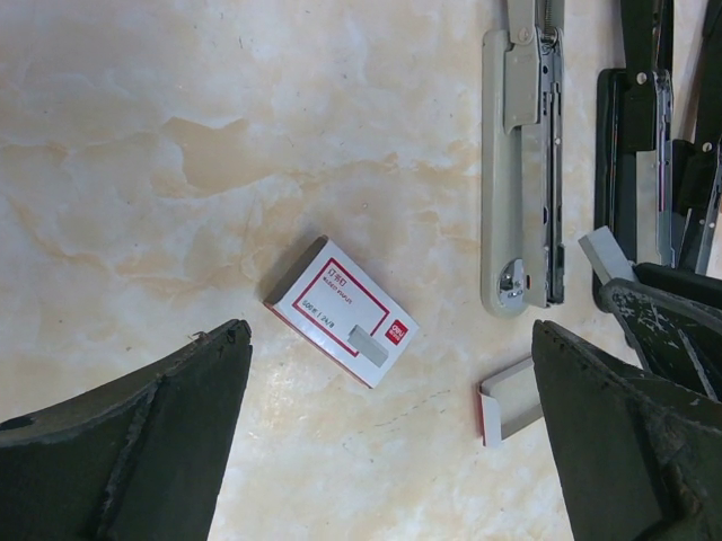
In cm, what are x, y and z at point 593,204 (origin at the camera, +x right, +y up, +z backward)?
(14.9, 4.2, -30.2)

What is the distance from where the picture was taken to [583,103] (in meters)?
0.28

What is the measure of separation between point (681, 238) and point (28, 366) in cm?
37.5

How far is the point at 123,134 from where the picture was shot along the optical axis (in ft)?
0.58

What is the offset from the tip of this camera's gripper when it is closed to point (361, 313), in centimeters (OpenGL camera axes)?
(-0.9, 0.0, -7.4)

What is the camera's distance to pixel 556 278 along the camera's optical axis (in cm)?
24.7

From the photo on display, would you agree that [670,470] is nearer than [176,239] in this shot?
Yes

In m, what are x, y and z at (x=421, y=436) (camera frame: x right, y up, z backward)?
(0.034, -0.092, -0.268)

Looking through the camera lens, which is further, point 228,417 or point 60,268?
point 60,268

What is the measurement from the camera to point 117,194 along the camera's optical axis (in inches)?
7.13

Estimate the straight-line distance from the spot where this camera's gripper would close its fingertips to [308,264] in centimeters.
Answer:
6.8

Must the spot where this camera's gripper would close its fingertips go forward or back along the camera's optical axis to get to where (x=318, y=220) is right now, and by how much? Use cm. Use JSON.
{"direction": "forward", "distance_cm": 6.9}

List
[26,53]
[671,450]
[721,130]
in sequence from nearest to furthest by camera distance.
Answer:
[671,450] → [26,53] → [721,130]

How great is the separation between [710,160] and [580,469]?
299 mm

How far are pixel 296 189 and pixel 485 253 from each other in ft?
0.37

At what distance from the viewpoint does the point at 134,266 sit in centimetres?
18.8

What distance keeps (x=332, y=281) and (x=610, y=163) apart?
7.71 inches

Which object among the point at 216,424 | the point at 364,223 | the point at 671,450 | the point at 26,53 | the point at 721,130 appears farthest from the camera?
the point at 721,130

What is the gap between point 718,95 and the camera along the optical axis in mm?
309

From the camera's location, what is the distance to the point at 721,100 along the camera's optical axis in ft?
1.01

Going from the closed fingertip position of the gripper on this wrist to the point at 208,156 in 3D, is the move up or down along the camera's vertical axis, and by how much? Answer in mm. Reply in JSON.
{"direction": "up", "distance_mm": 64}

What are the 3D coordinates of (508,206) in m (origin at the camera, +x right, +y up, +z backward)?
(0.079, 0.034, -0.256)

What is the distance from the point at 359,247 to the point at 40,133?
0.420ft

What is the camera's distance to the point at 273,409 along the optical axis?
22.4 cm

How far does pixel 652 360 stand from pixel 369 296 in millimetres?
124

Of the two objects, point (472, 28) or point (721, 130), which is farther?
point (721, 130)

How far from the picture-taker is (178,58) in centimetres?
18.2
